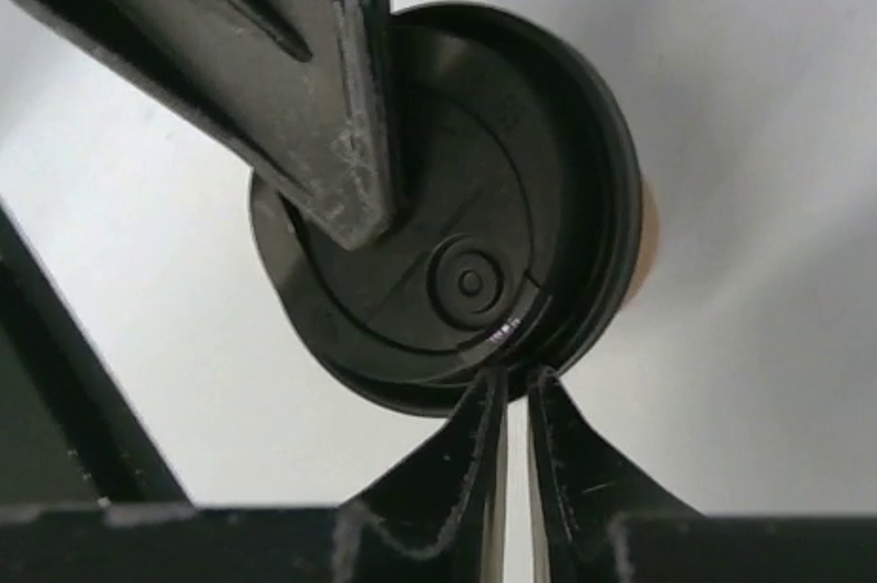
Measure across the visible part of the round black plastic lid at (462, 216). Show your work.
Physical size ≈ 8.5 cm
Opposite edges: (329, 370), (591, 69)
Apparent size = √((591 - 329)² + (370 - 69)²) = 399 px
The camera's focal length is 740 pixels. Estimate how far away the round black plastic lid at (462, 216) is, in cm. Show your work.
Distance from the camera = focal length × physical size / apparent size = 740 × 8.5 / 399 = 15.8 cm
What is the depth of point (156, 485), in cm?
32.4
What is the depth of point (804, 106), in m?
0.216
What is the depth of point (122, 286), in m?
0.325
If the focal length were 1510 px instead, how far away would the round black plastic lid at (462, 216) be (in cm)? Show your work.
Distance from the camera = focal length × physical size / apparent size = 1510 × 8.5 / 399 = 32.2 cm
